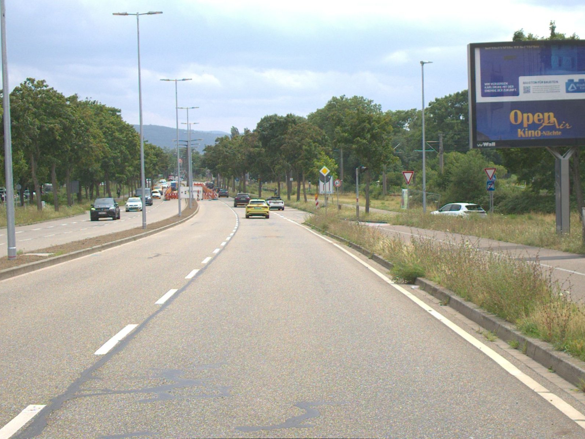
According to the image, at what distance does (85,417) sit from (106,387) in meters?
1.34

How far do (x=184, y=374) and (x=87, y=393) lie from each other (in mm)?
1208

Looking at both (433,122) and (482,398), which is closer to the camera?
(482,398)

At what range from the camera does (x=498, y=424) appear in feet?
27.5

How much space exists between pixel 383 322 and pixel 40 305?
5015 mm

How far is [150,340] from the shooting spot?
13.0 metres

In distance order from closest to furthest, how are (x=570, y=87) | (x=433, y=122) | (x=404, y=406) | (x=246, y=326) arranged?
1. (x=404, y=406)
2. (x=246, y=326)
3. (x=570, y=87)
4. (x=433, y=122)

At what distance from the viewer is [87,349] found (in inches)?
485

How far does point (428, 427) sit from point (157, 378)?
3.03 m

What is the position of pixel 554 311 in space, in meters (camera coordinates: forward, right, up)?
(11.65, 2.43, -0.84)

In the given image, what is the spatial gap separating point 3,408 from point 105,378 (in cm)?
155

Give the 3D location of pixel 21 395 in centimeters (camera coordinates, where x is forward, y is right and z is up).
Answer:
(944, -205, -132)

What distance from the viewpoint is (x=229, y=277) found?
2322 cm

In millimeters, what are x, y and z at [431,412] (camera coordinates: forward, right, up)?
(8913, 990, -1357)

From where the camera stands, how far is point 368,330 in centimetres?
1412

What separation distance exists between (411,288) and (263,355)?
9.11 meters

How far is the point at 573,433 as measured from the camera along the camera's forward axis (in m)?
8.18

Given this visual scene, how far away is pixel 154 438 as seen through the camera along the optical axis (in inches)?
311

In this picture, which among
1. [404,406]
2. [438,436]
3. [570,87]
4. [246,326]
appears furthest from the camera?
[570,87]

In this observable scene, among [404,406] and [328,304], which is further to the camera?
[328,304]

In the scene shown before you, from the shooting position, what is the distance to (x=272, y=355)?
38.8ft

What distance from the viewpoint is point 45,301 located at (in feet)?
57.5

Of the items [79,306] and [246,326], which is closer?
[246,326]
